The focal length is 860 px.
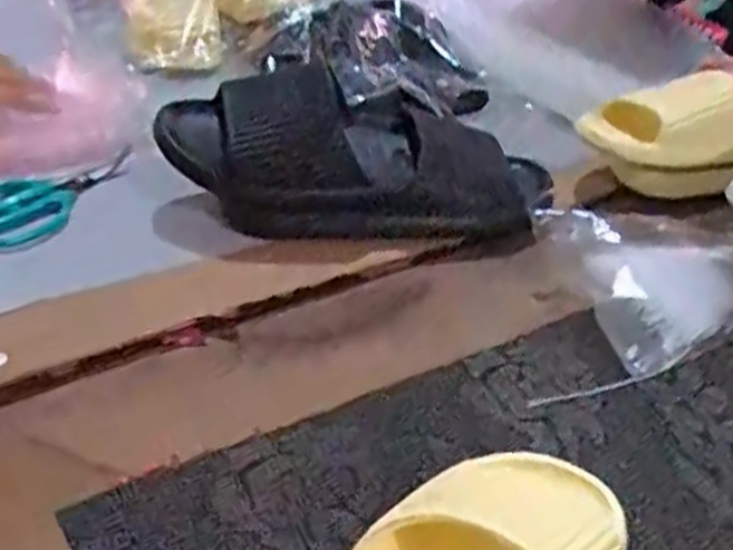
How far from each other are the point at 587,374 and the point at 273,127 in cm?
30.9

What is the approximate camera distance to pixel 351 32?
867 millimetres

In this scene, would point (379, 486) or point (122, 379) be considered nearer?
point (379, 486)

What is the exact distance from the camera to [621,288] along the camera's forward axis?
0.615 metres

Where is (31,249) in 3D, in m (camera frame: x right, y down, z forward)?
(-0.255, -0.020, 0.662)

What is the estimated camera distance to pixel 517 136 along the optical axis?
81.1 cm

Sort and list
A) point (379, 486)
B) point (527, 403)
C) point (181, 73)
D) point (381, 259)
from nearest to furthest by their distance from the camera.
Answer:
point (379, 486) → point (527, 403) → point (381, 259) → point (181, 73)

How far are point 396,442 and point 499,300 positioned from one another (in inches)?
6.80

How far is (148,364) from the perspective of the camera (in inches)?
21.65

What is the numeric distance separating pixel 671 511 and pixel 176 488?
272 mm

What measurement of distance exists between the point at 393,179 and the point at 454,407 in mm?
200

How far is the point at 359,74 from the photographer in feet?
2.648

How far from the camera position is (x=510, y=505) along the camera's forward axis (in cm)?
40.0

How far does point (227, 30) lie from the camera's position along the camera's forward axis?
0.905m

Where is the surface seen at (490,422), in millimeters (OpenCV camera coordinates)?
(75, 90, 522)

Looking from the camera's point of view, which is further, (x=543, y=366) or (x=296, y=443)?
(x=543, y=366)

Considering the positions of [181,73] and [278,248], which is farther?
[181,73]

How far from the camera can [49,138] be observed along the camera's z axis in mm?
755

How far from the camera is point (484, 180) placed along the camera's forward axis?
0.664 metres

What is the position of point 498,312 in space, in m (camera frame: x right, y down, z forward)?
(0.097, 0.028, 0.637)

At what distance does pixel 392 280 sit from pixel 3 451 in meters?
0.280

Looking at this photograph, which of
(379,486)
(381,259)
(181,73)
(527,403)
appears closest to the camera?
(379,486)

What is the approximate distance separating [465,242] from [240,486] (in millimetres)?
282
